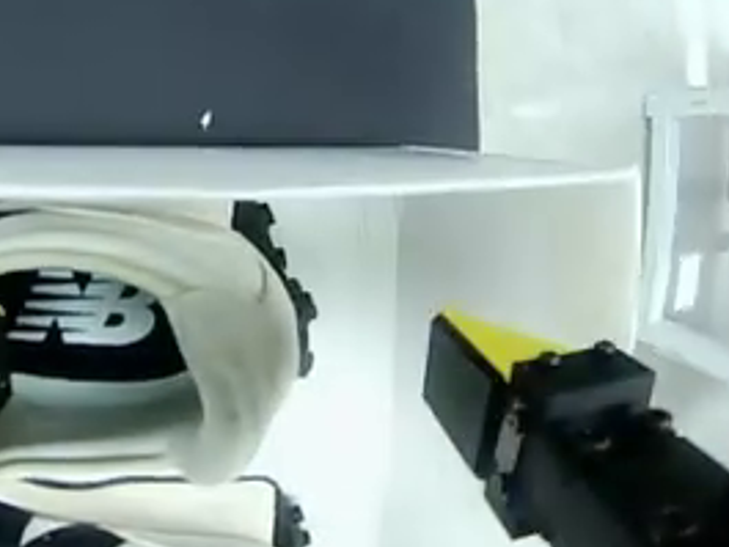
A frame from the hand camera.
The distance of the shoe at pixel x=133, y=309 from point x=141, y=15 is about 11.7cm.
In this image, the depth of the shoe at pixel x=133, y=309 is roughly 18.9cm.
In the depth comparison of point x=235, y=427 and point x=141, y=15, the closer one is point x=235, y=427.
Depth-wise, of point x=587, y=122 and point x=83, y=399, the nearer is point x=83, y=399.
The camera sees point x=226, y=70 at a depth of 21.7cm.
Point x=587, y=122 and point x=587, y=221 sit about 115.6cm from each other.
